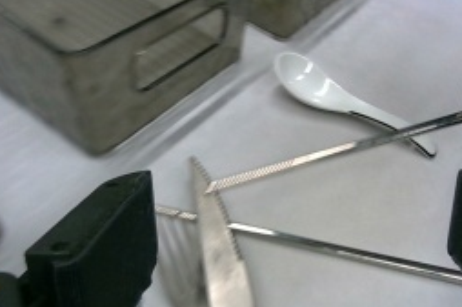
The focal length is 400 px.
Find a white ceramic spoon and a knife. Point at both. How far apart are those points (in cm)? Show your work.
White ceramic spoon: pixel (306, 80), depth ≈ 29.7 cm
Knife: pixel (228, 286), depth ≈ 19.0 cm
Gap across the image ≈ 13.0 cm
Depth gap = 29.7 - 19.0 = 10.7 cm
Straight-line distance = √(gap across the image² + depth gap²) = √(13.0² + 10.7²) = 16.8 cm
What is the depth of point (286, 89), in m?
0.307
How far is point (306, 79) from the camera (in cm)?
29.7
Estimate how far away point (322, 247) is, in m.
0.223
